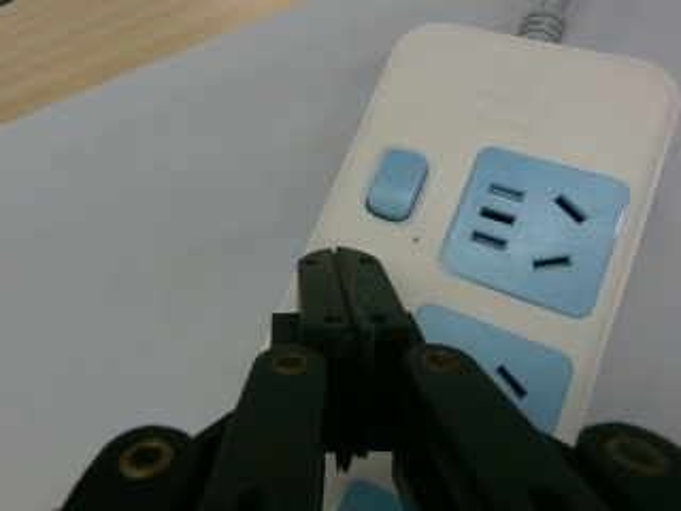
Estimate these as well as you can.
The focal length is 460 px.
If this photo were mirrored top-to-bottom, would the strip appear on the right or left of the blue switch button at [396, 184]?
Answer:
right
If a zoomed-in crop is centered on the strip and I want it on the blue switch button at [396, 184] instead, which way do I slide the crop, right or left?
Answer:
left
